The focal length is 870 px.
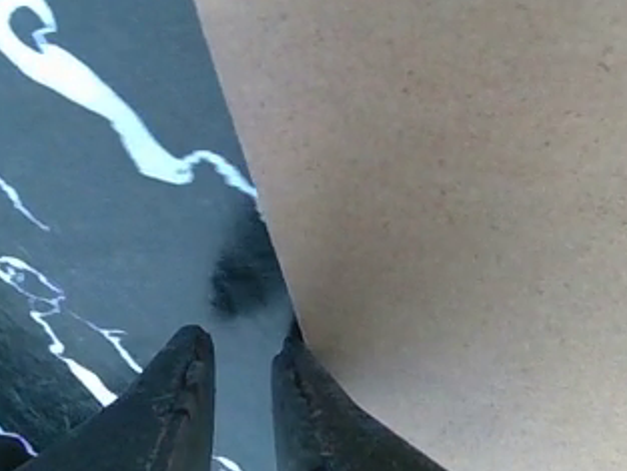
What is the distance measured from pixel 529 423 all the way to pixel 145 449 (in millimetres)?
75

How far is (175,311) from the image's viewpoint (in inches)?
6.00

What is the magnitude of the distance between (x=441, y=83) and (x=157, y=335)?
0.078 metres

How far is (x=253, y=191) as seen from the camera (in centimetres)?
12.7

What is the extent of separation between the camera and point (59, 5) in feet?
0.378

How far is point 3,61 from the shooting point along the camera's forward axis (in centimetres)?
12.5

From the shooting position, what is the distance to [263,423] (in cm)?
16.7

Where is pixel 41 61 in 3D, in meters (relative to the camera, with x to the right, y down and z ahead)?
(-0.039, -0.025, 0.123)

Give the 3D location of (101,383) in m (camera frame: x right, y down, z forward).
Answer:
(-0.044, 0.030, 0.176)

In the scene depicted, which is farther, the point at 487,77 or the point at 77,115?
the point at 77,115

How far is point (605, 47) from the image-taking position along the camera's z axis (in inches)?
3.82

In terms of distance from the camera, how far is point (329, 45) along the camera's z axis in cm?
10.8

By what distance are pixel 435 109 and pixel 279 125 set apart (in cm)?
2.2

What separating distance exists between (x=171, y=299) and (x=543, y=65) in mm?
78

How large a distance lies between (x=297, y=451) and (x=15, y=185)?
7.4 cm

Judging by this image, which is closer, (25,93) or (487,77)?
(487,77)

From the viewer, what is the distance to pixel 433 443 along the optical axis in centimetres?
15.3

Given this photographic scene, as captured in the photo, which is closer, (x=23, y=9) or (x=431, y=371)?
(x=23, y=9)

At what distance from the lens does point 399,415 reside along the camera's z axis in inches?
5.94

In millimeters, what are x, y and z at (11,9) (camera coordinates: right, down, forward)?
(-42, -32, 118)

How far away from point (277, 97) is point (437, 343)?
0.156 ft
